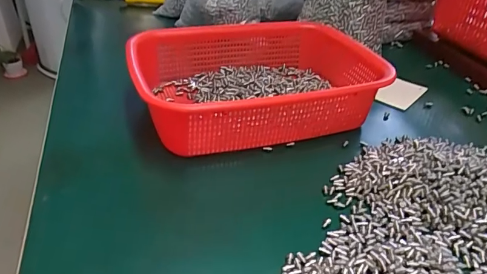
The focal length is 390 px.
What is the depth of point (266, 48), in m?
0.438
